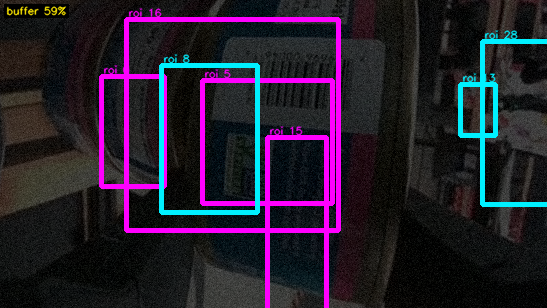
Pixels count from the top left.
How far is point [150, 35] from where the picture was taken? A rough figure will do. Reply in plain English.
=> The estimated depth of point [150, 35] from the camera is 137 mm.
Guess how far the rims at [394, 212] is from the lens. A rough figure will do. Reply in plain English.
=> Along the camera's viewing axis, the rims at [394, 212] are 83 mm out.
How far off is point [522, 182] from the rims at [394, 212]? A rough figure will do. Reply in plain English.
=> From the rims at [394, 212] to point [522, 182] it is 3014 mm.
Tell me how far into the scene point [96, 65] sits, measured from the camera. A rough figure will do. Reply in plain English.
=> The image puts point [96, 65] at a depth of 148 mm.
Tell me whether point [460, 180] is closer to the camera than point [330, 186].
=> no
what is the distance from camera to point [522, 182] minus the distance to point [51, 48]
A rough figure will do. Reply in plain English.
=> Relative to the camera, point [522, 182] is deeper than point [51, 48] by 2546 mm.
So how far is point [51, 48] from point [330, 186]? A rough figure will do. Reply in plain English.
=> The real-world distance between point [51, 48] and point [330, 186] is approximately 138 mm.
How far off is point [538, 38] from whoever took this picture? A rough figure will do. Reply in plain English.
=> Point [538, 38] appears at a camera distance of 2750 mm.
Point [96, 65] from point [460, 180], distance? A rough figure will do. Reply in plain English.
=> The straight-line distance between point [96, 65] and point [460, 180] is 3724 mm.
